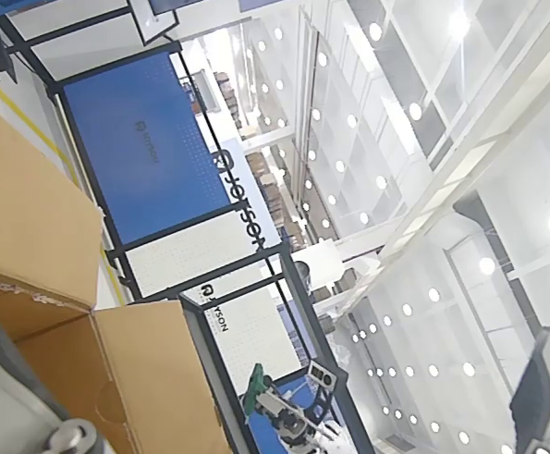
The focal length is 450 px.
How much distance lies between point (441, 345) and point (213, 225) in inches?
171.42

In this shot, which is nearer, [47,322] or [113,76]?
[47,322]

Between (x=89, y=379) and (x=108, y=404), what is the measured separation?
0.036 metres

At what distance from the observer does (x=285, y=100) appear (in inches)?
256.13

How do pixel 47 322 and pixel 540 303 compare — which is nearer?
pixel 47 322

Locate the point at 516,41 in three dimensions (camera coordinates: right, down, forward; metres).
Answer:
(2.407, -1.867, 4.523)

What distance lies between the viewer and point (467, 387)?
587.1 cm

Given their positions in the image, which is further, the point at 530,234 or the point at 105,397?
the point at 530,234

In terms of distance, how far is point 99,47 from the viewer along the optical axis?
3723 millimetres

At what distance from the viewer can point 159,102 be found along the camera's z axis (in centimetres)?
382.0

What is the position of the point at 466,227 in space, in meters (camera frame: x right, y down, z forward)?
(2.643, -0.015, 5.997)

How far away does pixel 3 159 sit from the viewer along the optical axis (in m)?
0.359

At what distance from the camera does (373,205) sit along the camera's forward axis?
6.497m

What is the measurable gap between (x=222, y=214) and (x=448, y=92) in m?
3.276

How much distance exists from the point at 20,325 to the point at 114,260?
316.5 centimetres

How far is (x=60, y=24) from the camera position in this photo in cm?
340.5

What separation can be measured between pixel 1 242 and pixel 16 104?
10.139ft

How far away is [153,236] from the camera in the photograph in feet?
11.660

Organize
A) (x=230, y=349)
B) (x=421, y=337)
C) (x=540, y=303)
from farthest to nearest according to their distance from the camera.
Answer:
(x=421, y=337), (x=540, y=303), (x=230, y=349)

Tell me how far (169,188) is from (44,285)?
3319mm

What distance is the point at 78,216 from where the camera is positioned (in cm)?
48.2

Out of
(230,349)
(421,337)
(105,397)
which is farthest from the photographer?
(421,337)

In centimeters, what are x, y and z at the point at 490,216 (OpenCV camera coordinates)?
(290.0, -16.8, 582.6)
